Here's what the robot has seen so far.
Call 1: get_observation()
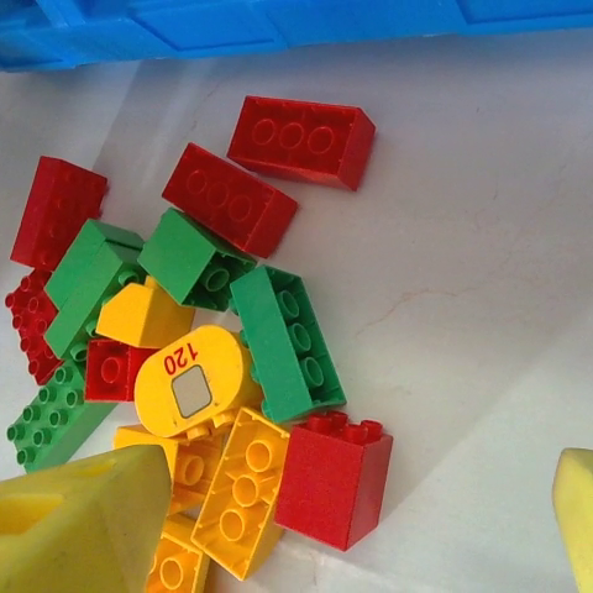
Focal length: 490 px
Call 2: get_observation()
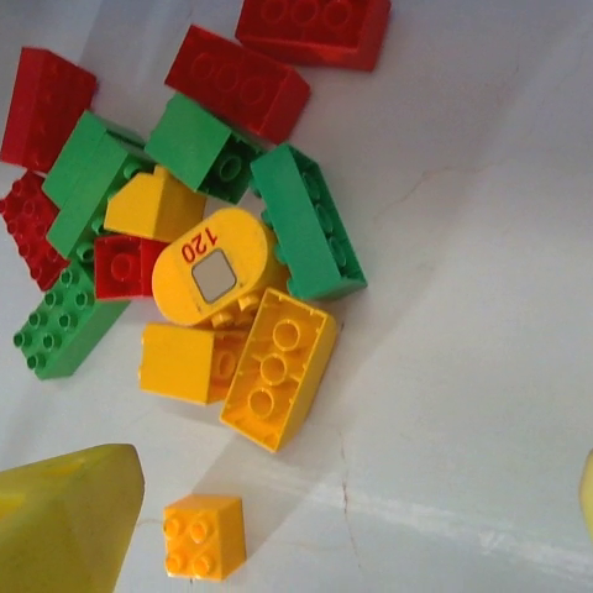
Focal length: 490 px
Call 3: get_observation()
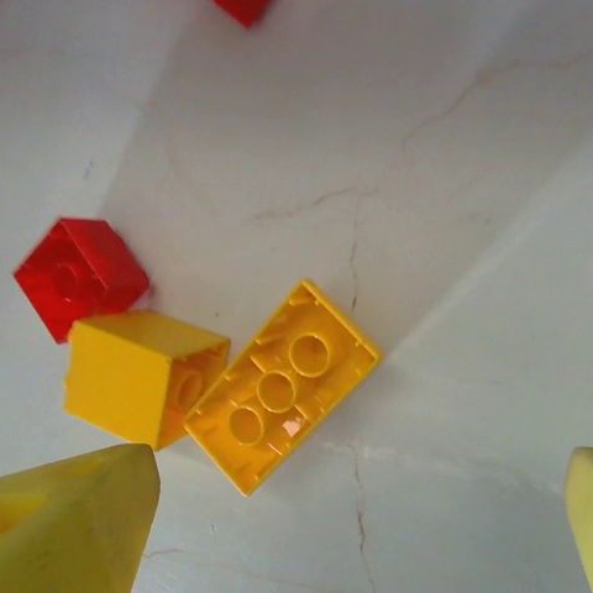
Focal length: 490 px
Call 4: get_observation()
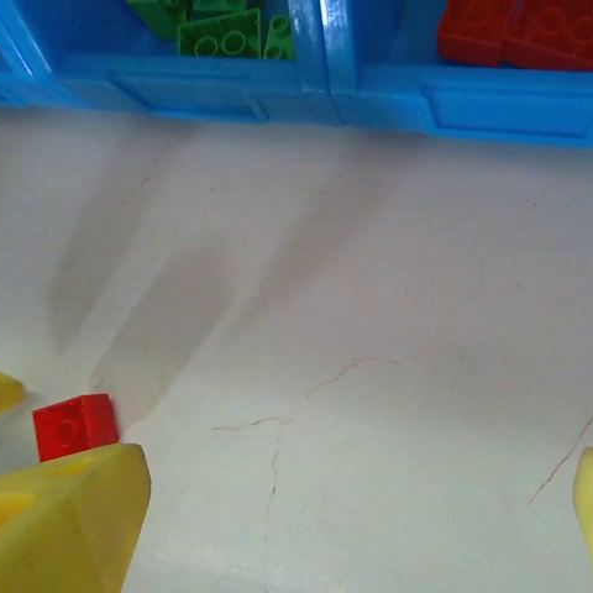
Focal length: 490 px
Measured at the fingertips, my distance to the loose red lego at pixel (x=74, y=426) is 0.211m.
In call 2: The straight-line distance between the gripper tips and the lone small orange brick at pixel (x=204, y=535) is 0.161m.
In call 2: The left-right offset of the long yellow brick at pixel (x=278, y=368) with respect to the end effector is 0.036m to the left.
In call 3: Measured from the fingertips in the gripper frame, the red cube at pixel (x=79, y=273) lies 0.095m to the left, 0.007m up and 0.078m forward.
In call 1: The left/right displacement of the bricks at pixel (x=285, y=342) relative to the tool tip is 0.030m to the left.
